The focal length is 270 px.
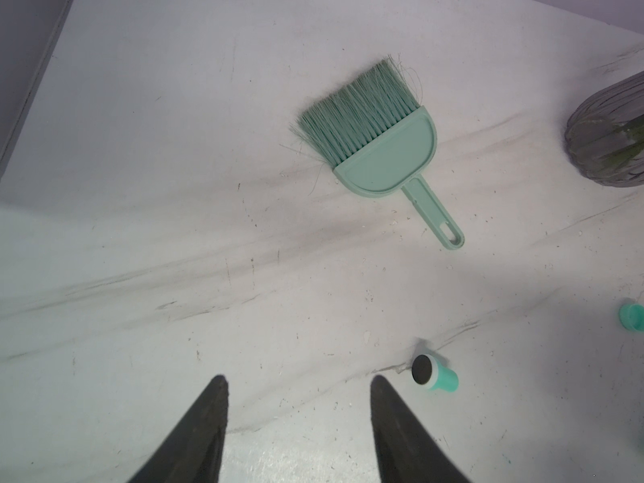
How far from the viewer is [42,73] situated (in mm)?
239

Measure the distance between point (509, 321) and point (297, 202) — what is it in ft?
0.777

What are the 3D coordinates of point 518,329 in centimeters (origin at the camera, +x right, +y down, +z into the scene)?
(19.3, 8.1, 28.4)

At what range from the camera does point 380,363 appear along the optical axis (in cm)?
25.4

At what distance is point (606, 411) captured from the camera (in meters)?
0.287

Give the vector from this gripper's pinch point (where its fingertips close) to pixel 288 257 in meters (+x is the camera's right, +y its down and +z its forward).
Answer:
(-0.025, -0.035, 0.158)

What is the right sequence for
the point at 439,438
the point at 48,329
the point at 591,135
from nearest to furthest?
the point at 48,329, the point at 439,438, the point at 591,135

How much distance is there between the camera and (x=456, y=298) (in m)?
0.277

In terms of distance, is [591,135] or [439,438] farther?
[591,135]

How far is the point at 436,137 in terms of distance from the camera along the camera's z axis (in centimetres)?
29.3

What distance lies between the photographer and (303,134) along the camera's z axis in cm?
27.5

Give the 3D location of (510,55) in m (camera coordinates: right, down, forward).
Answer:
(0.224, -0.208, 0.339)

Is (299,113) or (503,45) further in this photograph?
(503,45)

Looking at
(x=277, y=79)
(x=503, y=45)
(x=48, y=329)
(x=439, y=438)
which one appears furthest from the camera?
(x=503, y=45)

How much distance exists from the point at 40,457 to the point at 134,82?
0.310 meters

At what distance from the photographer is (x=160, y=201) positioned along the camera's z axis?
24.0 centimetres

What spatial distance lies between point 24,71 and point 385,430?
15.53 inches

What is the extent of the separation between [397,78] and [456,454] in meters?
0.347

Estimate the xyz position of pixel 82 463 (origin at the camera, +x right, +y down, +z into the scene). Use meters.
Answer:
(-0.186, 0.162, 0.200)

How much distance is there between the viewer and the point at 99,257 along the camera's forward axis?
8.79 inches

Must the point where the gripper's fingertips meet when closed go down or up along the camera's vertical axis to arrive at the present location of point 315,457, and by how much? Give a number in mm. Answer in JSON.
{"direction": "down", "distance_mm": 121}

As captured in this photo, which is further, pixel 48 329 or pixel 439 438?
pixel 439 438

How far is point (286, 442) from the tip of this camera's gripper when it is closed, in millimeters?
174

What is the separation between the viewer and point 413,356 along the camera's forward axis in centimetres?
26.0

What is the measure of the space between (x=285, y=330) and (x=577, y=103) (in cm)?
42.1

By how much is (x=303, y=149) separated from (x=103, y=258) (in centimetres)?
20.4

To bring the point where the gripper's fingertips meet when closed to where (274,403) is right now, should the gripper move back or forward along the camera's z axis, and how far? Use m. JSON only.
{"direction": "forward", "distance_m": 0.136}
